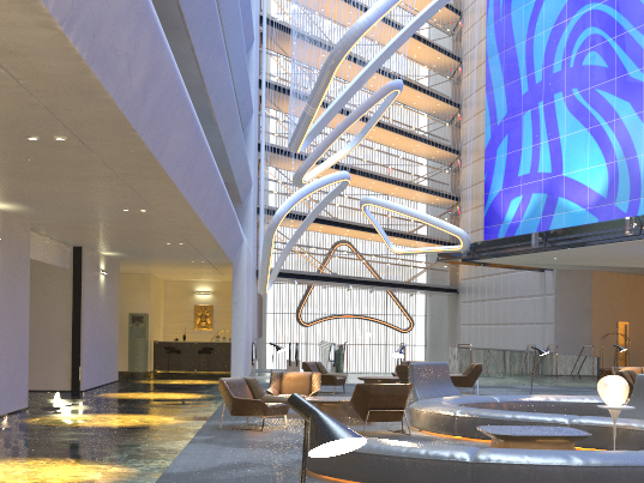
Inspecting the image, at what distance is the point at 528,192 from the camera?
37.7 meters

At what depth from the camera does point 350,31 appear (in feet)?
74.3

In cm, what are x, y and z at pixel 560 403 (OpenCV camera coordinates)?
(410, 278, 1818)

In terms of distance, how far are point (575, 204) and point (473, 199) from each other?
2233 centimetres

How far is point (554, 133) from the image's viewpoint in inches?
1428

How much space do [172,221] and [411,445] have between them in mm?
10187

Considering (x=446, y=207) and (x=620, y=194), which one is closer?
(x=620, y=194)

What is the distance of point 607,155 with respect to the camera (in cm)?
3329

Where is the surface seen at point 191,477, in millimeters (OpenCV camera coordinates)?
(-1313, 2373, 10515)

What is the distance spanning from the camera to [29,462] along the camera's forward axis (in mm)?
11633

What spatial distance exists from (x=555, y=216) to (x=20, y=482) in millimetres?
28141

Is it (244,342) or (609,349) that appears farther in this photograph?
(609,349)

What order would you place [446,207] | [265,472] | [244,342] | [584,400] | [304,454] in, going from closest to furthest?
1. [304,454]
2. [265,472]
3. [584,400]
4. [244,342]
5. [446,207]

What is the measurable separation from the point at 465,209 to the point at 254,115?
22354 millimetres

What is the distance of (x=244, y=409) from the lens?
1573 cm

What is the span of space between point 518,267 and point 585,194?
10966mm

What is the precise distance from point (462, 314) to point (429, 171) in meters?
8.06

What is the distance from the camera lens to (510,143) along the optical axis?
128 feet

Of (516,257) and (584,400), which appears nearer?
(584,400)

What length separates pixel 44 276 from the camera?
985 inches

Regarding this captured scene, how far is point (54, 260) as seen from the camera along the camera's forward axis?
23403 millimetres

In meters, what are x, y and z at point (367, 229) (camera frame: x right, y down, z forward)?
(2.17, -0.55, 50.92)

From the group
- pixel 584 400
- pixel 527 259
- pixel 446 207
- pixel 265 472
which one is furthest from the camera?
pixel 446 207
